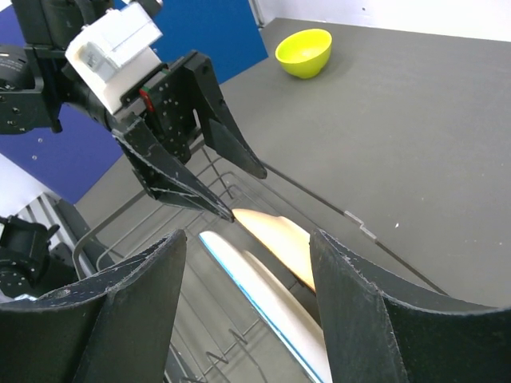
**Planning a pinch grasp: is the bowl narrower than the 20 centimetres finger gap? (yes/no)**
Yes

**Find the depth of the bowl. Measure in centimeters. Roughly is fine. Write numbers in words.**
Sixty centimetres

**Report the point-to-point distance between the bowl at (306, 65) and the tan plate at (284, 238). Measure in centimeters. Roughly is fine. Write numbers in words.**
Forty-seven centimetres

